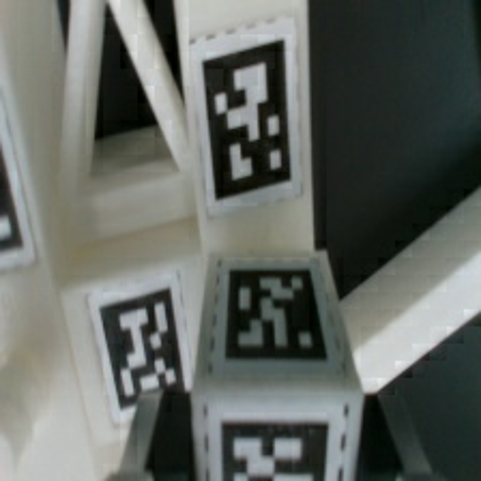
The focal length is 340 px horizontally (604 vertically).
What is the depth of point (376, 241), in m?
0.206
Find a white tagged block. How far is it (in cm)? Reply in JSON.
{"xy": [245, 101], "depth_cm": 10.8}
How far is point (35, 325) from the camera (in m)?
0.114
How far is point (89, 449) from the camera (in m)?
0.127
